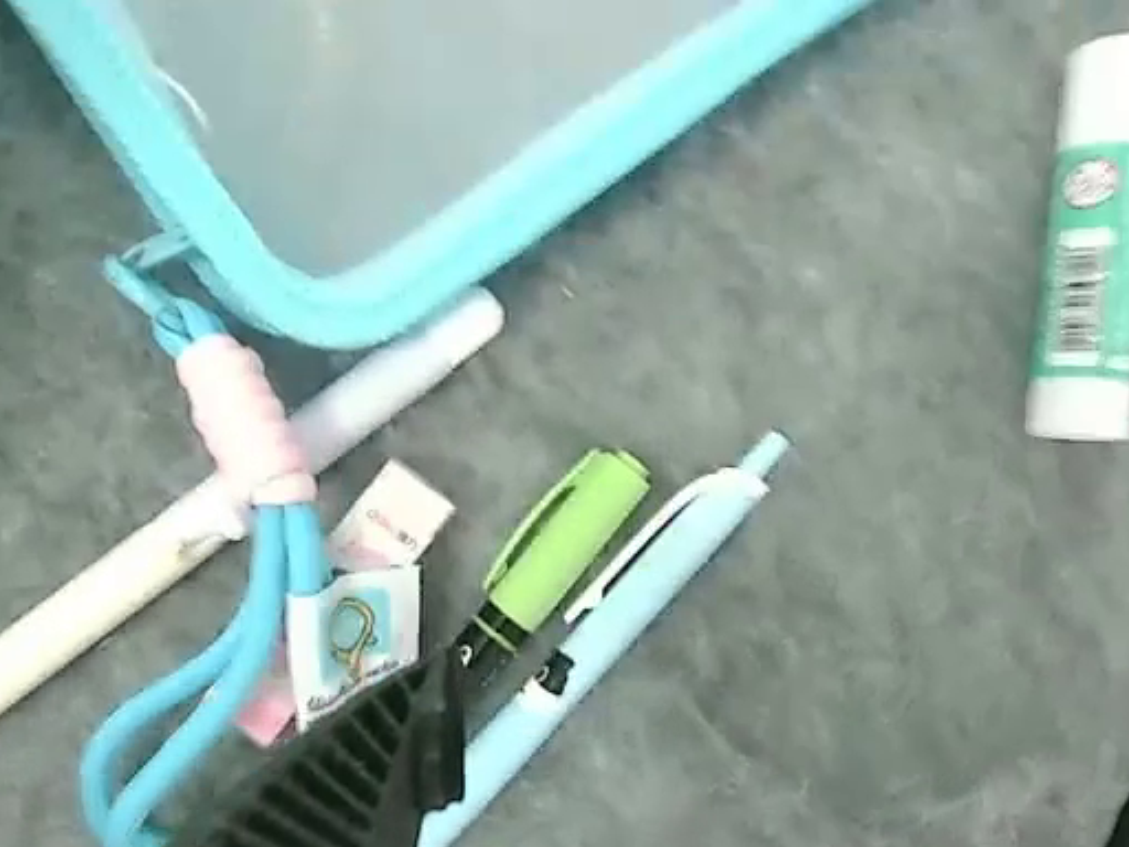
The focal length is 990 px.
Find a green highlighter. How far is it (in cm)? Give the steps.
Location: (558, 539)
Opposite edges: (509, 539), (569, 588)
Apparent span = sqrt((569 - 509)^2 + (588 - 539)^2) = 77 px
Real span ≈ 1.6 cm
Distance = focal length * real span / apparent span = 990 * 1.6 / 77 = 20.6 cm
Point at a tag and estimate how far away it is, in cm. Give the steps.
Location: (402, 515)
Opposite edges: (355, 570), (425, 482)
Apparent span = sqrt((425 - 355)^2 + (570 - 482)^2) = 112 px
Real span ≈ 2.1 cm
Distance = focal length * real span / apparent span = 990 * 2.1 / 112 = 18.6 cm
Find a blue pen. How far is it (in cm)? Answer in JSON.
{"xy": [695, 521], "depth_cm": 20.9}
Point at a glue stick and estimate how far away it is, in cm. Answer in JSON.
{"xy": [1116, 106], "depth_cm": 20.4}
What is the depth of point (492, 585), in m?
0.206
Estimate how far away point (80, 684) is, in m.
0.200
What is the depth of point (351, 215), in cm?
20.0
